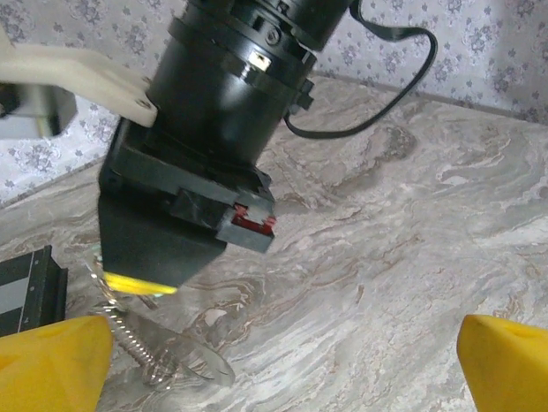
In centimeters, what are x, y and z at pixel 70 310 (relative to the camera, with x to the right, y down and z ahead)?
(-21.9, 11.2, 37.2)

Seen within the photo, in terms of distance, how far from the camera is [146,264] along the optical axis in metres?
0.158

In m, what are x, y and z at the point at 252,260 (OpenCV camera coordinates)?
(-0.024, 0.062, 0.399)

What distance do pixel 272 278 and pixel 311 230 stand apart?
0.086 metres

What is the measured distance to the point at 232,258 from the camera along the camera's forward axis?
0.405 meters

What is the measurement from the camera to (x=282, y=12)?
0.119 m

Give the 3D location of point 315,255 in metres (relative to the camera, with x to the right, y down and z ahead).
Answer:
(0.047, 0.056, 0.395)

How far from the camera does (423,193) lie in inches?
18.01

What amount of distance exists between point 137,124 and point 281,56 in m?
0.058

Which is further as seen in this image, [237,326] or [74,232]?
[74,232]

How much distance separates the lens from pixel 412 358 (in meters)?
0.292

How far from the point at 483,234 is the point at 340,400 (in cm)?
25.0

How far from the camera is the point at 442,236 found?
395mm

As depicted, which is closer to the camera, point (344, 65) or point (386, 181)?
point (386, 181)

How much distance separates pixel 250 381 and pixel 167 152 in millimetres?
242

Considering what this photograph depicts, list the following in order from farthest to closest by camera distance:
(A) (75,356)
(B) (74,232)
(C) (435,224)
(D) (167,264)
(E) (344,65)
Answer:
(E) (344,65) > (B) (74,232) > (C) (435,224) > (D) (167,264) > (A) (75,356)

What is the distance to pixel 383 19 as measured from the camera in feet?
2.430

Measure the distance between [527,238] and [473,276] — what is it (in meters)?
0.091

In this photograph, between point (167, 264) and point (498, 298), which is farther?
point (498, 298)

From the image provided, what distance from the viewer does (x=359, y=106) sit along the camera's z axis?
679mm

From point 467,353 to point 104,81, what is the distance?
0.143 metres

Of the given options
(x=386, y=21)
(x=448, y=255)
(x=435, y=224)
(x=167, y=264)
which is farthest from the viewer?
(x=386, y=21)

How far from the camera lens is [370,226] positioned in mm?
419
